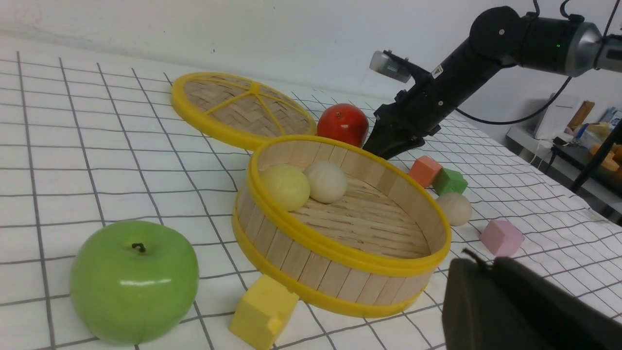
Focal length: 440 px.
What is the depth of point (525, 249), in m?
0.629
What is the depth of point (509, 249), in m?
0.578
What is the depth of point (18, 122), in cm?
44.2
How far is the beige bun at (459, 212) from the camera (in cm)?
58.7
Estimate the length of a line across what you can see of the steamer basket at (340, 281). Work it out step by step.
Actual size ≈ 20.3 cm
Opposite edges: (247, 168), (427, 284)
Size in pixels = √((427 - 247)² + (284 - 168)²) = 214 px
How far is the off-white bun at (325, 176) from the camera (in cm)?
49.1
